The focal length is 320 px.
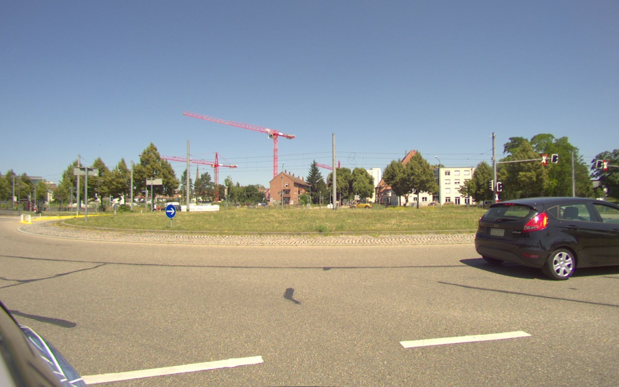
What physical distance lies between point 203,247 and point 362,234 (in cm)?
543

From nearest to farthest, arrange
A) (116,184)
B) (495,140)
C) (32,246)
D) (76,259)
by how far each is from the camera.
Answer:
(76,259)
(32,246)
(495,140)
(116,184)

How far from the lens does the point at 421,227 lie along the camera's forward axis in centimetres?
1302

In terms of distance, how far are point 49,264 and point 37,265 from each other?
220mm

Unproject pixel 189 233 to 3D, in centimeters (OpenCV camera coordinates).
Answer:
(-453, 156, 1260)

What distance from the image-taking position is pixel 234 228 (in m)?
13.2

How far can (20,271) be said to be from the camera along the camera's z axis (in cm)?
664

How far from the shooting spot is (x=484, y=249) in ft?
19.9

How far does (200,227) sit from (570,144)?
68.4 meters

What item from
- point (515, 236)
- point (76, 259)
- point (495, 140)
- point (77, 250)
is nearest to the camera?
point (515, 236)

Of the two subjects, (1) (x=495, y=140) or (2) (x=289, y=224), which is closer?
(2) (x=289, y=224)

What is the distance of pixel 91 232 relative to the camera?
46.8ft

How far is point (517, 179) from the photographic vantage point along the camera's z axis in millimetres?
54393

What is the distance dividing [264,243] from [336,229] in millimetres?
3224

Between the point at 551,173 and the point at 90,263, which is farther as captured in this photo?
the point at 551,173

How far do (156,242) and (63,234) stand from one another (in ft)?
19.6

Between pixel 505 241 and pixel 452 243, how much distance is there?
416 centimetres

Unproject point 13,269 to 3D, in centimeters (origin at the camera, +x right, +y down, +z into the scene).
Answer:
(-623, 160, 688)

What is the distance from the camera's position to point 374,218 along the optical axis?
18.3 metres

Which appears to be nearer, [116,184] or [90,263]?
[90,263]

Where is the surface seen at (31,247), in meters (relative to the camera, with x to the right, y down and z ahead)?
(-8.68, 1.71, 10.22)

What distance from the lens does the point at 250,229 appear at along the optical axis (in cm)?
1270

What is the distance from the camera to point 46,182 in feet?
236
